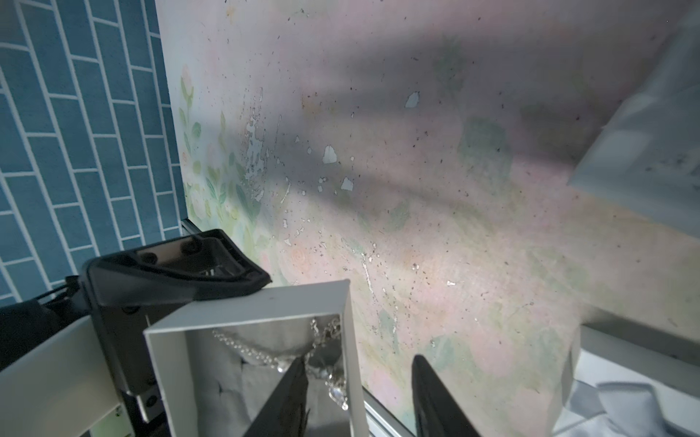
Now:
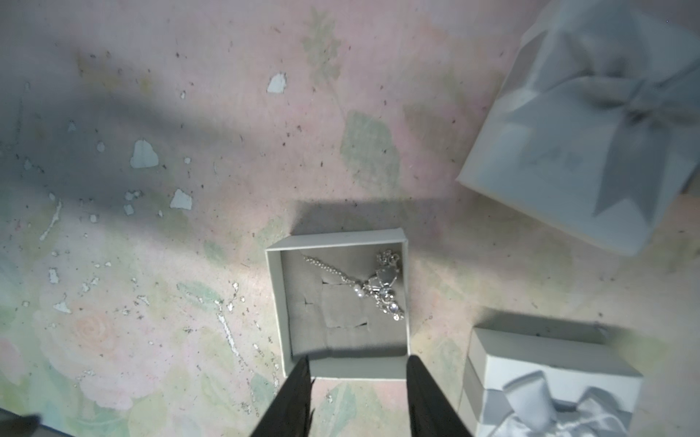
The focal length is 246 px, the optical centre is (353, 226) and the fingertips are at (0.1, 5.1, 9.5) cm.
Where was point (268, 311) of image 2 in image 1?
[394, 266]
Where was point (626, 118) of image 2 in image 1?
out of view
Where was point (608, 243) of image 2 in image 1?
out of view
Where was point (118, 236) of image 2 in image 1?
[314, 205]
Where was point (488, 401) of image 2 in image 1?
[577, 391]
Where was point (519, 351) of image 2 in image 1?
[631, 360]
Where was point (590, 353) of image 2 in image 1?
out of view
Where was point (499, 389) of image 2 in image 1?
[591, 385]
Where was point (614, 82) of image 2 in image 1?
out of view
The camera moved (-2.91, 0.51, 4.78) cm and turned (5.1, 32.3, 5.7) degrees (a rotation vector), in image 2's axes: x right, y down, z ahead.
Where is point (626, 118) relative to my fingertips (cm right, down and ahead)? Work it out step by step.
Match in image 1: out of view, so can't triangulate
Depth ≈ 9.3 cm
Right of the camera ≈ 10.4 cm
Down from the camera ≈ -3.8 cm
From the fingertips = (right, down, depth) - fingertips = (10.4, -3.8, 9.3) - (0.1, 5.1, 9.5) = (10.3, -8.9, -0.2) cm
If I closed now, would that point be between the fingertips? no
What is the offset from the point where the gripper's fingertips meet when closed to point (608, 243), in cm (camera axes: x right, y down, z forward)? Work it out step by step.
Match in image 1: out of view, so can't triangulate
Depth ≈ 10.3 cm
Right of the camera = (x - centre x) × depth / focal length = (608 - 353) × 10.3 / 246 = 10.7 cm
Down from the camera = (y - centre y) × depth / focal length = (243 - 226) × 10.3 / 246 = 0.7 cm
From the fingertips = (right, down, depth) - fingertips = (10.7, 0.7, 10.3) - (0.1, 5.1, 9.5) = (10.6, -4.4, 0.8) cm
If I closed now, would that point be between the fingertips? no
